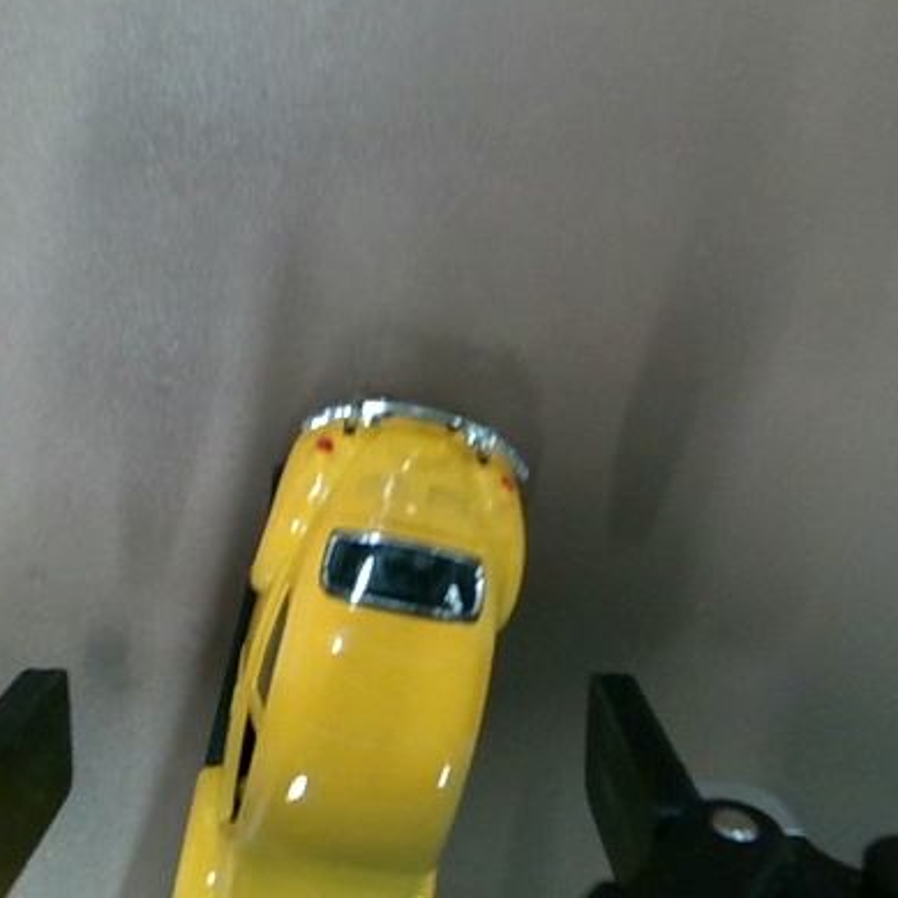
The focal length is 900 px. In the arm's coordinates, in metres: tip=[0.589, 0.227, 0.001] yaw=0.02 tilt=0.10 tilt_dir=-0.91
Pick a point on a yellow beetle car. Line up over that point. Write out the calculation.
Yellow beetle car: at (388, 569)
Where the gripper would land: (331, 692)
Error right in the image ≈ 0.010 m
Error up in the image ≈ 0.036 m
Image right, in the arm's axes = (cos(yaw), sin(yaw)) = (cos(0.02), sin(0.02)) = (1.000, 0.020)
Image up, in the arm's axes = (-sin(yaw), cos(yaw)) = (-0.020, 1.000)
Move = error right · image right + error up · image up = 0.010 · (1.000, 0.020) + 0.036 · (-0.020, 1.000) = (0.009, 0.036) m
New position = tip + move = (0.589, 0.227) + (0.009, 0.036) = (0.598, 0.263) m
Distance to move = √(0.009² + 0.036²) = 0.037 m
Already lined up (within 0.02 m)? 0.037 ≥ 0.02, so no
